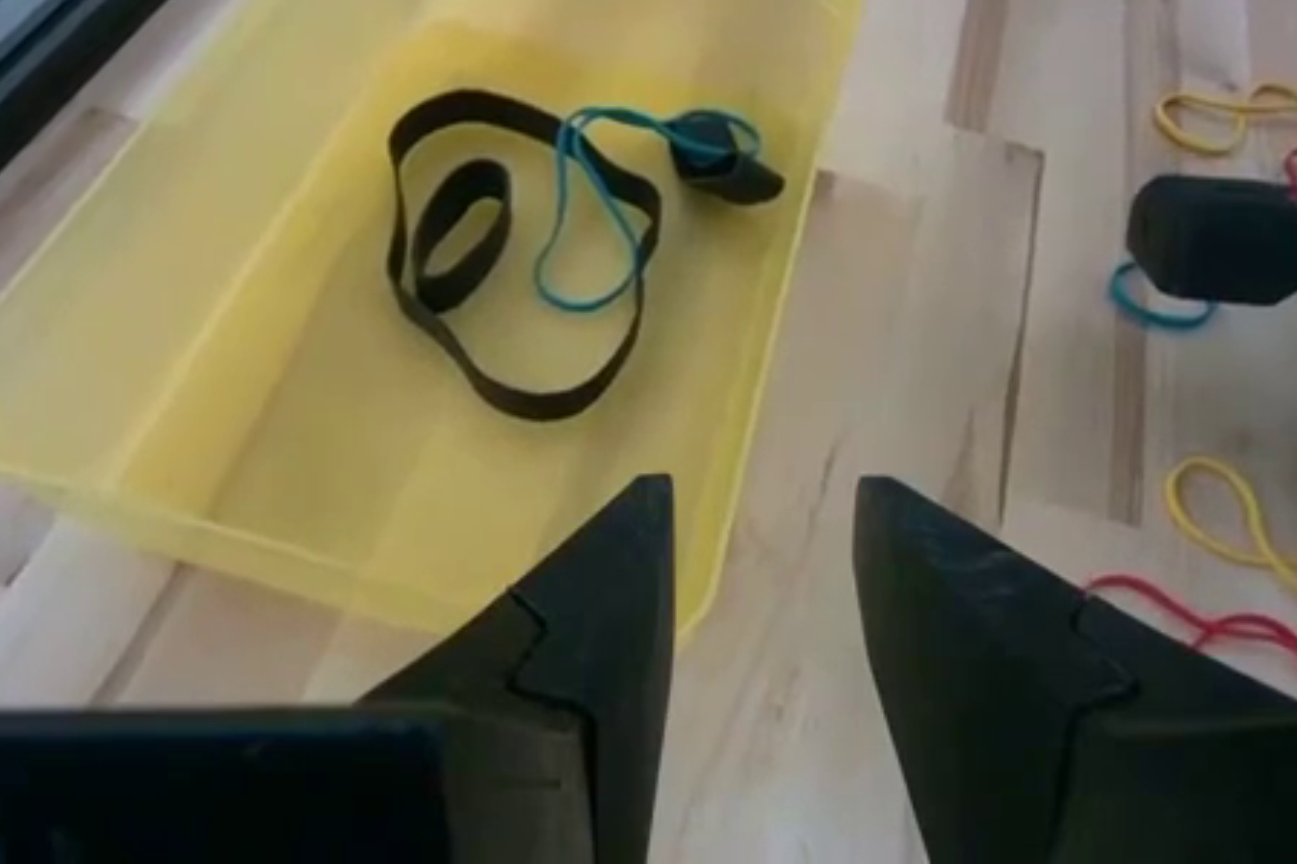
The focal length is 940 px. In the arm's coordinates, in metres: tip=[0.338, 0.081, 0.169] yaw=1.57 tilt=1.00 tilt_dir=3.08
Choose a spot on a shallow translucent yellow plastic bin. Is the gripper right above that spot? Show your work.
Shallow translucent yellow plastic bin: at (192, 382)
Spot straight below the gripper: (667, 808)
Offset right in the image ≈ -0.150 m
Offset up in the image ≈ 0.115 m
Image right, in the arm's axes = (cos(yaw), sin(yaw)) = (cos(1.57), sin(1.57)) = (0.001, 1.000)
Image up, in the arm's axes = (-sin(yaw), cos(yaw)) = (-1.000, 0.001)
Move = offset right × image right + offset up × image up = -0.150 × (0.001, 1.000) + 0.115 × (-1.000, 0.001) = (-0.115, -0.150) m
Goal = tip + move = (0.338, 0.081) + (-0.115, -0.150) = (0.223, -0.069) m
Distance to move = √((-0.115)² + (-0.150)²) = 0.189 m
Lined up (within 0.02 m)? 0.189 ≥ 0.02, so no
